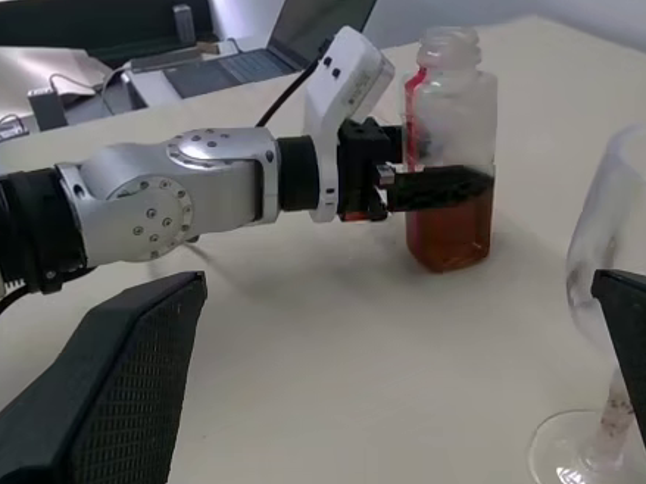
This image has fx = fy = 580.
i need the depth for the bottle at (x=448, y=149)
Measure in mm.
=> 349 mm
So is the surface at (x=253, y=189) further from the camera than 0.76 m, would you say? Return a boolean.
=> false
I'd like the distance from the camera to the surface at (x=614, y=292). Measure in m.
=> 0.097 m
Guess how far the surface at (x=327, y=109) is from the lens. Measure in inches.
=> 12.7 in
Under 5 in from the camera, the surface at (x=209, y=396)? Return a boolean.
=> false
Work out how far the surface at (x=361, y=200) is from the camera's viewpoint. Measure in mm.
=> 360 mm
